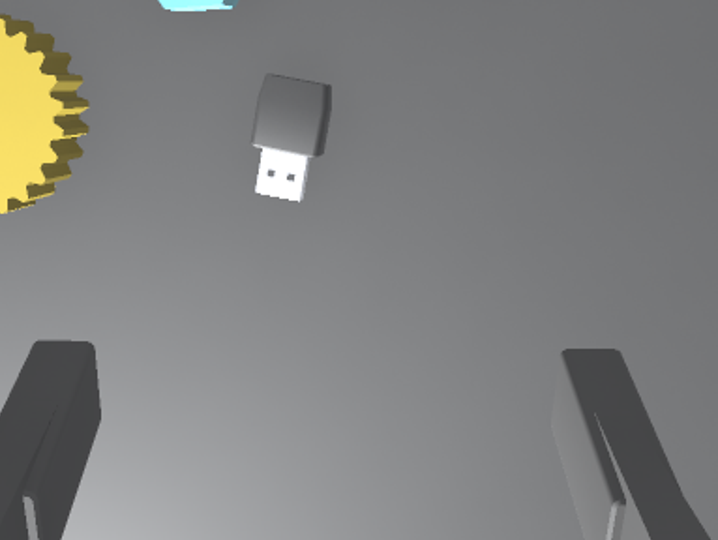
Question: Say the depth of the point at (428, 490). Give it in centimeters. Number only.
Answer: 28.4

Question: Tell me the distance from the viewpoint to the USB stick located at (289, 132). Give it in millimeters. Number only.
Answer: 261

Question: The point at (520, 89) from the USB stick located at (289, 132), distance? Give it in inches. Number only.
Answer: 2.3

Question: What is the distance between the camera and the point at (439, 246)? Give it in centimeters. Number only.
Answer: 27.1

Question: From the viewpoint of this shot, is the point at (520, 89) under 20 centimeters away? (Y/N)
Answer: N

